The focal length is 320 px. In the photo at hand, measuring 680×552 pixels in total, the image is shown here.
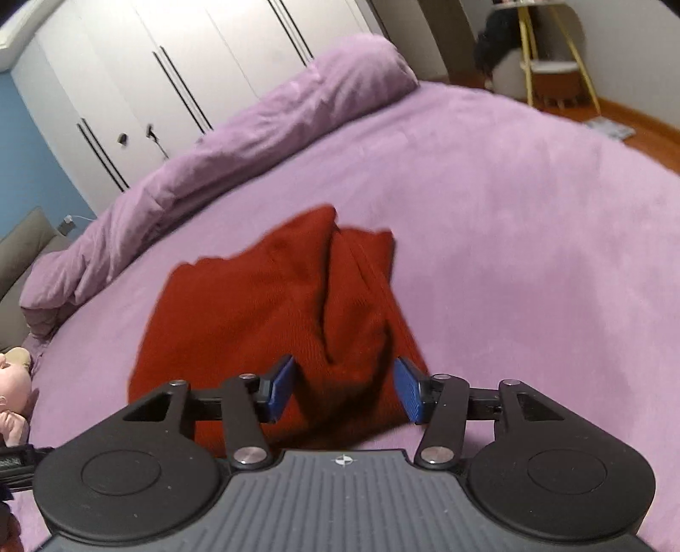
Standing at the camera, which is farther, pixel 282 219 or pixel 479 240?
pixel 282 219

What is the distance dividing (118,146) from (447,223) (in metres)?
2.364

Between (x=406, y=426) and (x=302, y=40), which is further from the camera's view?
(x=302, y=40)

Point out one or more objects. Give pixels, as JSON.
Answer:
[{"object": "garment", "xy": [264, 306]}, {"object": "doll", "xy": [13, 395]}]

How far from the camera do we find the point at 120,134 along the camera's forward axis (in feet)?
5.199

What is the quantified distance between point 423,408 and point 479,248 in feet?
0.553

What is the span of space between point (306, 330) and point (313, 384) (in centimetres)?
2.9

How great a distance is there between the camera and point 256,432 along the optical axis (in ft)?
0.213

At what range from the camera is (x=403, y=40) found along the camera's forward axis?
253.6cm

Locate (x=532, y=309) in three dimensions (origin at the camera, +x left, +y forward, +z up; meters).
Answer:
(-0.113, 0.167, -0.013)

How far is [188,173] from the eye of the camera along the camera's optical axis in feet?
2.213

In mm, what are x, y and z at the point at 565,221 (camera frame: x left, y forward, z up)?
(-170, 198, 52)

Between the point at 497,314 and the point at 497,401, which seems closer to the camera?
the point at 497,401

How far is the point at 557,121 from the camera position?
12.21 inches

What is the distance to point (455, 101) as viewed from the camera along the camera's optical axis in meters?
0.468

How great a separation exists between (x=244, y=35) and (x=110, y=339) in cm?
186.5

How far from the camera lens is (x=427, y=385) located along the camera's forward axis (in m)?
0.096

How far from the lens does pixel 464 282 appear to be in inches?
8.27
